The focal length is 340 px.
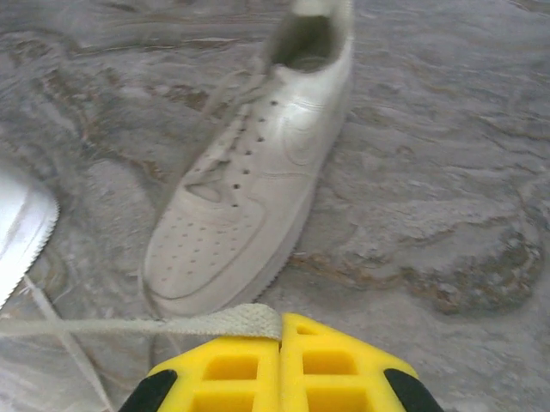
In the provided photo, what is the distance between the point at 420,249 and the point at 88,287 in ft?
0.912

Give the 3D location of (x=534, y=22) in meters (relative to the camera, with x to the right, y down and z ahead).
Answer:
(0.304, -0.216, 0.392)

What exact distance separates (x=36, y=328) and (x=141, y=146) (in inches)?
7.22

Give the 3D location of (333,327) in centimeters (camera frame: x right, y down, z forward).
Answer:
(4.3, 9.2, 25.4)

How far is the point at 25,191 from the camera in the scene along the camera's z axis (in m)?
0.273

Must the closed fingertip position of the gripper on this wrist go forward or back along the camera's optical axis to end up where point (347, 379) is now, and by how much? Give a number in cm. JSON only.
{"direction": "back", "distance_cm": 3.3}

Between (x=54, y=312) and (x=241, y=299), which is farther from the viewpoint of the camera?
(x=54, y=312)

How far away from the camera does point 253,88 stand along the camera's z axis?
0.751ft

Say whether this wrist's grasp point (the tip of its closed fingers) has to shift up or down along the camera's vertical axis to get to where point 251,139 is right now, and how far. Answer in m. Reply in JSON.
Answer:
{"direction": "up", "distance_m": 0.082}

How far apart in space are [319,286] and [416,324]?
7.8 cm

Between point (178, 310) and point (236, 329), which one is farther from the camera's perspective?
point (178, 310)

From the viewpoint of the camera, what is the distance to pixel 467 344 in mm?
244

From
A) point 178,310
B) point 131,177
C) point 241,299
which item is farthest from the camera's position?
point 131,177

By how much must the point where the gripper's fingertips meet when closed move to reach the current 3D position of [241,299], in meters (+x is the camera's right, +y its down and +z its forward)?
(-0.026, 0.033, 0.154)

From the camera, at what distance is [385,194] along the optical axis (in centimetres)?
30.2

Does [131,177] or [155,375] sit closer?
[155,375]

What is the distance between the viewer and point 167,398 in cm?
5.6

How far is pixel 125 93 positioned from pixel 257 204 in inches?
9.36

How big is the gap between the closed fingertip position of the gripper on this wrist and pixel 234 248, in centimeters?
14.5

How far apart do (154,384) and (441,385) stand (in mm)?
241

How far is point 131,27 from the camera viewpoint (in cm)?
42.6

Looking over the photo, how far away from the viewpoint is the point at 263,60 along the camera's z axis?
238mm

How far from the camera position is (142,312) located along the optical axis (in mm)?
266

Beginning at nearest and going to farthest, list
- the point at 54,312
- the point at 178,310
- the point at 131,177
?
the point at 178,310 < the point at 54,312 < the point at 131,177

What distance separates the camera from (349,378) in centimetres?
6.1

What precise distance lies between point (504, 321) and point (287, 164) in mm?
201

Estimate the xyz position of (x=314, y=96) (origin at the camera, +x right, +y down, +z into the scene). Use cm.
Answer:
(2.8, -8.1, 24.7)
